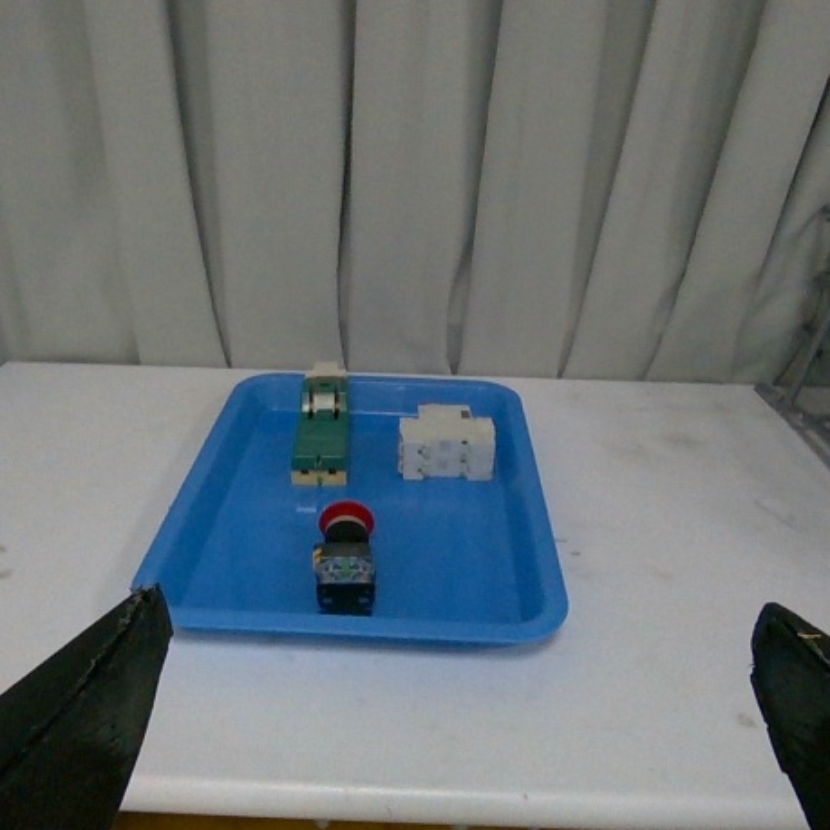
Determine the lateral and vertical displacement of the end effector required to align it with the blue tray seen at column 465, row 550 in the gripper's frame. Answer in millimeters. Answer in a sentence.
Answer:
The gripper should go 52 millimeters right and 258 millimeters down.
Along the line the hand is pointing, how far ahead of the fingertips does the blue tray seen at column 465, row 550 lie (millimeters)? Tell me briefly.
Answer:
Estimated 336 millimeters.
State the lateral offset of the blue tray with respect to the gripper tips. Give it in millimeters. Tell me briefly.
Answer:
Maybe 52 millimeters right.
